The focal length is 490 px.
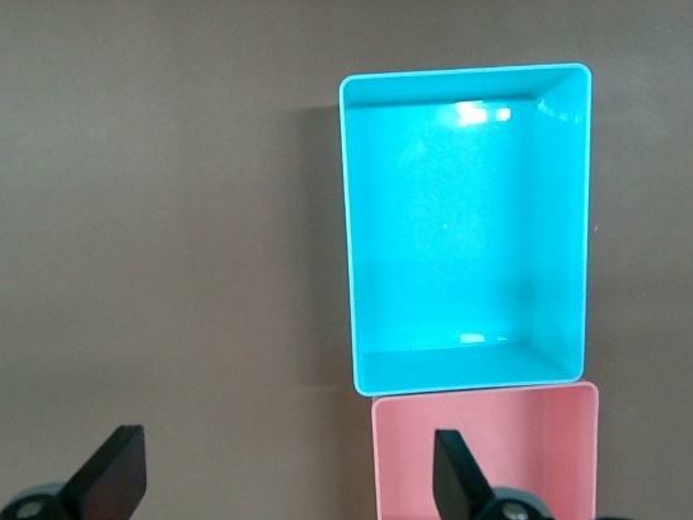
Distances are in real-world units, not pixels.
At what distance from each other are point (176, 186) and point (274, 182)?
0.114 metres

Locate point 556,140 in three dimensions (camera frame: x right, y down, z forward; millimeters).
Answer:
(225, -128, 535)

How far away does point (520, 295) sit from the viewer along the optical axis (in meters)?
0.603

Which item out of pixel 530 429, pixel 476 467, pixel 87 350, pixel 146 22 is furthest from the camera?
pixel 530 429

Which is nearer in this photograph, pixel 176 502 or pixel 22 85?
pixel 22 85

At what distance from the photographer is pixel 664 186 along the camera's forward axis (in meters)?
0.597

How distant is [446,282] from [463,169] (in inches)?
5.31

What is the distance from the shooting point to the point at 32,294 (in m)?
0.571

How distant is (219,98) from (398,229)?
0.838 ft

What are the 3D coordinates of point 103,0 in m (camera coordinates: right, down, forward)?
(-0.270, -0.288, 0.531)

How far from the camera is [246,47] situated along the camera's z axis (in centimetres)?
54.8

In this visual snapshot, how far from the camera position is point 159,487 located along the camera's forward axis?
2.014 ft

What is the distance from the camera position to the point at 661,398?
24.99 inches

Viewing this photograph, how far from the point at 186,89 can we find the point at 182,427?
0.408 metres

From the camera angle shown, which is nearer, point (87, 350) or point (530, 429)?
point (87, 350)

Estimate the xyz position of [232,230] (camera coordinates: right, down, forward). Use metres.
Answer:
(-0.135, -0.034, 0.575)

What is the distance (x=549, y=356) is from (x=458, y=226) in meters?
0.181

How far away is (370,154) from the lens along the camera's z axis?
1.873 feet

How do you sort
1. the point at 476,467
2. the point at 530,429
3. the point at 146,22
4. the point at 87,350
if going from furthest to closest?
the point at 530,429 > the point at 87,350 > the point at 146,22 > the point at 476,467

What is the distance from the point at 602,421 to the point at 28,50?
2.687ft

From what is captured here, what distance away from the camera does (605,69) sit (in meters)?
0.575

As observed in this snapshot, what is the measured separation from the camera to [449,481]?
0.426 feet
